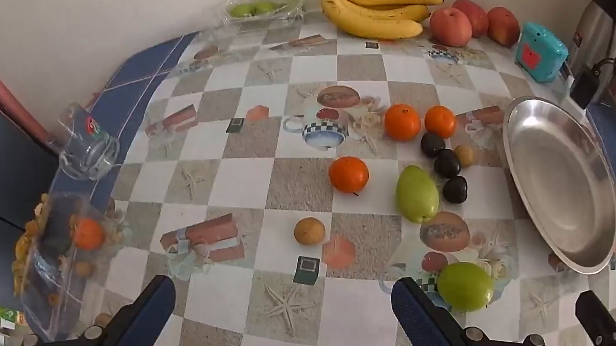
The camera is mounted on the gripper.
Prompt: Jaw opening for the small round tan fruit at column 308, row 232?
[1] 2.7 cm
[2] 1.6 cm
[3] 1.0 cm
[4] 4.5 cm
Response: [1] 2.7 cm

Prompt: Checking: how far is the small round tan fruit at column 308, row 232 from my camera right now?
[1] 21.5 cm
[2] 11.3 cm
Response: [1] 21.5 cm

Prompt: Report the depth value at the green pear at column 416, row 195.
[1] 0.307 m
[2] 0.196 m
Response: [2] 0.196 m

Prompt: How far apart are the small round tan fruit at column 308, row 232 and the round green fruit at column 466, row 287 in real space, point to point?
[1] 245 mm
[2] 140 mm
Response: [2] 140 mm

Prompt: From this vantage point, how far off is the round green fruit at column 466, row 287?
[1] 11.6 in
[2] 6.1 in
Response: [2] 6.1 in

